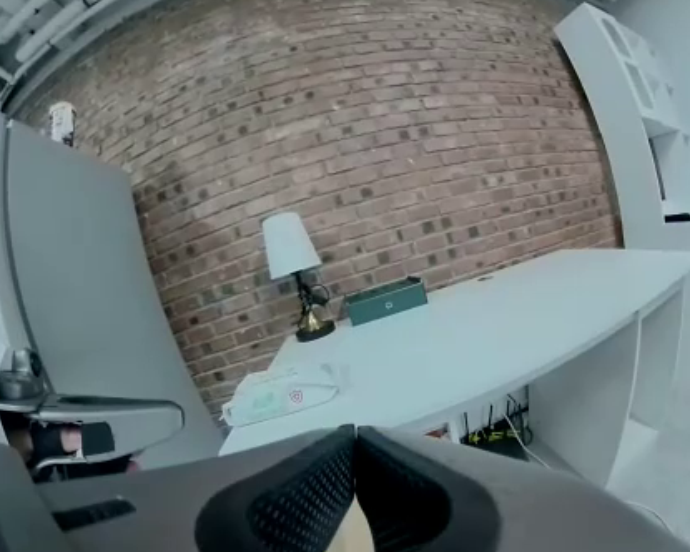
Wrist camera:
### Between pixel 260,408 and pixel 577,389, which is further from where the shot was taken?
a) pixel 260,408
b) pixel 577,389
b

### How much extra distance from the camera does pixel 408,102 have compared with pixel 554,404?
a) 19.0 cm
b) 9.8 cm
a

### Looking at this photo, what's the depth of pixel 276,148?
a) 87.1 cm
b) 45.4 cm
a

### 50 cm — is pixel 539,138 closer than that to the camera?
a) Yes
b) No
b

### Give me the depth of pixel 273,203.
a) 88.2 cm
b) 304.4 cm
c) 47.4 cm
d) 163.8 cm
a

